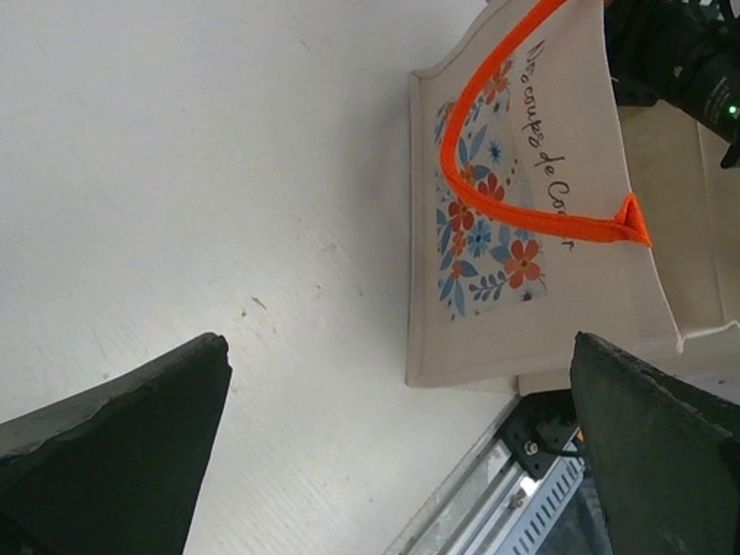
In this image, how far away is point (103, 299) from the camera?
0.420 meters

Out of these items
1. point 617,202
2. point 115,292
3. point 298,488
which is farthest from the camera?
point 298,488

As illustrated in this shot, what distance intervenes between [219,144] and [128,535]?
430 mm

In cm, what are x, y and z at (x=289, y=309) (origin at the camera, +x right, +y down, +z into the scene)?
(-6.7, 2.7, 48.9)

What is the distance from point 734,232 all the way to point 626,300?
0.143 m

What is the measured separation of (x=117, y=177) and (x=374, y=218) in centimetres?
22.5

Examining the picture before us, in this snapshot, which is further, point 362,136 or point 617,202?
point 362,136

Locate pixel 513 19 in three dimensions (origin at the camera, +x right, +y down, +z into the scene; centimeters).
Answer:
(12.3, -22.0, 48.1)

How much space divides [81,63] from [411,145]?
0.303 m

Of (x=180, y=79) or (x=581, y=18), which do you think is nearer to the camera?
(x=581, y=18)

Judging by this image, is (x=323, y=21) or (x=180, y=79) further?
(x=323, y=21)

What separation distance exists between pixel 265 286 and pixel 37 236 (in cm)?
16.7

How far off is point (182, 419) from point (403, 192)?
476 mm

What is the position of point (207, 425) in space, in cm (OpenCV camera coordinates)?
(-3.8, 3.5, 13.7)

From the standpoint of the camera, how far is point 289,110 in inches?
21.03

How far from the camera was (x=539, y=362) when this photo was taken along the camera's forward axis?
418mm

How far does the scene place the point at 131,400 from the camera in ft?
0.334

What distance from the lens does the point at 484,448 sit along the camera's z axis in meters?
0.558

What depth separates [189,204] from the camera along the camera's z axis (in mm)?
468

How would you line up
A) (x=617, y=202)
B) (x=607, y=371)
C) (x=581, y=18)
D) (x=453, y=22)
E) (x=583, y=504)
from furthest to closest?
(x=453, y=22), (x=583, y=504), (x=581, y=18), (x=617, y=202), (x=607, y=371)

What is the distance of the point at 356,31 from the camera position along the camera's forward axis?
0.597 m

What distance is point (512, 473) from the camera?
0.568 meters

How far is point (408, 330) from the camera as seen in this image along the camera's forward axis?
543 mm
